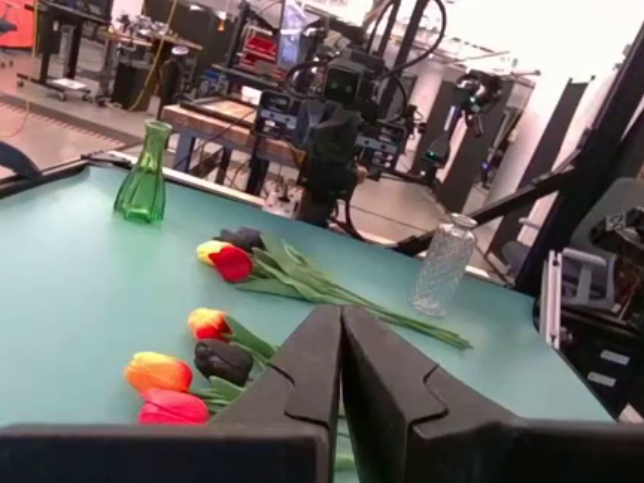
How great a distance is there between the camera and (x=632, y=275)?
2.703 feet

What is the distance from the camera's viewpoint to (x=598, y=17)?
4.007 m

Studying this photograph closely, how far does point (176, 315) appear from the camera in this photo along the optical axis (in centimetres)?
44.2

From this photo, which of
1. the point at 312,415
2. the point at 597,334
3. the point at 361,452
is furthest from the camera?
the point at 597,334

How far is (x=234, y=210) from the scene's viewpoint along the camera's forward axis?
725 millimetres

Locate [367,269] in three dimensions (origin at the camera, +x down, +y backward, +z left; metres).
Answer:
(0.041, -0.718, -0.066)

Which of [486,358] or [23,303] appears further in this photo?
[486,358]

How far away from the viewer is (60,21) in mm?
4631

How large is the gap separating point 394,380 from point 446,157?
1939mm

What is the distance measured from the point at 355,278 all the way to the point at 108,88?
5.349m

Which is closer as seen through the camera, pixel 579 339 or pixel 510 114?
pixel 579 339

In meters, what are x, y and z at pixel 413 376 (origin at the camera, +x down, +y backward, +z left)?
(0.020, -0.071, -0.013)

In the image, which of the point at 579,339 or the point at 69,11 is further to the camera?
the point at 69,11

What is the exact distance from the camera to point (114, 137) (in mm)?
4329

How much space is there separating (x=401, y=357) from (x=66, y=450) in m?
0.054

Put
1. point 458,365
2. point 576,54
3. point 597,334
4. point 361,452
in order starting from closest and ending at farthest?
1. point 361,452
2. point 458,365
3. point 597,334
4. point 576,54

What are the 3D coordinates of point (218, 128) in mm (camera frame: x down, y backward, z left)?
(-409, -1742, 378)

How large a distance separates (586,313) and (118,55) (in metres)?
5.133

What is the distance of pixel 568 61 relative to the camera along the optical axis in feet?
13.833

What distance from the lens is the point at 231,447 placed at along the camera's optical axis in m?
0.034

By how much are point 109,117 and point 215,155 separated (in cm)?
312.3

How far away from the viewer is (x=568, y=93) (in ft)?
13.239

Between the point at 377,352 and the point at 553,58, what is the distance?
4942 millimetres
